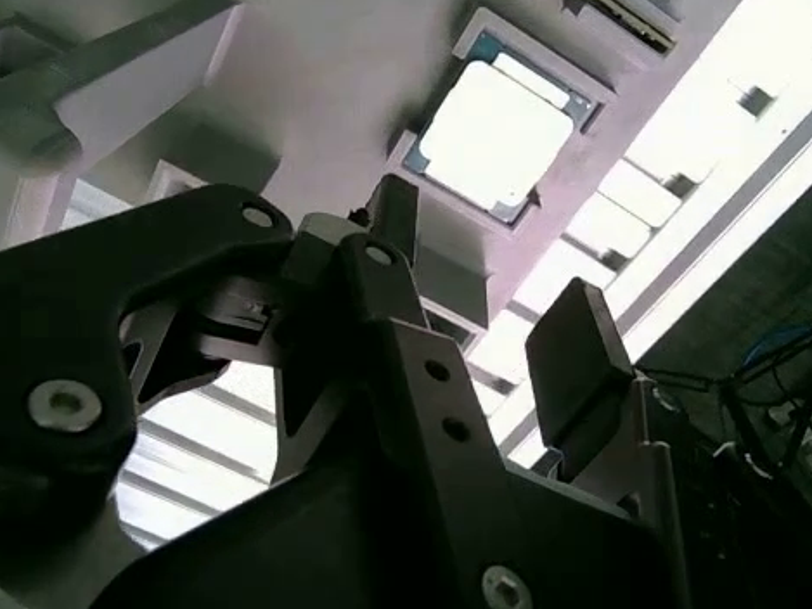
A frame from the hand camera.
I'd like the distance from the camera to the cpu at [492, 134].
~23.6 centimetres
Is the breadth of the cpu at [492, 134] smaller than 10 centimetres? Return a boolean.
True
